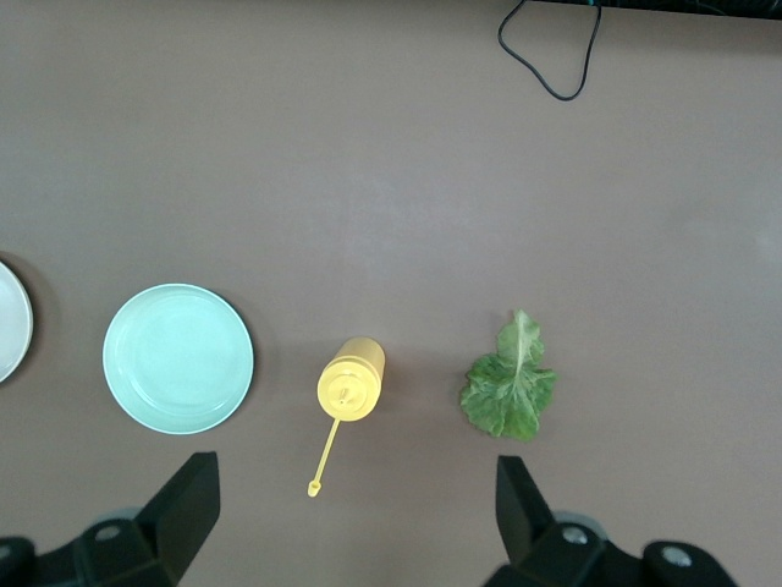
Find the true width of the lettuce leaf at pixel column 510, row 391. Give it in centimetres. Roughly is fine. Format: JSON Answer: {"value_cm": 11}
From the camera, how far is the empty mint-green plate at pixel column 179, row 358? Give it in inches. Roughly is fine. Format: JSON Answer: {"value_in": 25}
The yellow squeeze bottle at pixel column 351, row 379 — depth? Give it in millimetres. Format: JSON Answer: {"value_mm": 461}
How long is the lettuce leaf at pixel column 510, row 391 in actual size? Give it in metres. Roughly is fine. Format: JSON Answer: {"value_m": 0.16}
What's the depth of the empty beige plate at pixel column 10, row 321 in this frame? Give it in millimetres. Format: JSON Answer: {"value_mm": 630}
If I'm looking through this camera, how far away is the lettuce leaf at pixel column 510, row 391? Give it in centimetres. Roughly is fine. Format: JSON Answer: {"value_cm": 61}
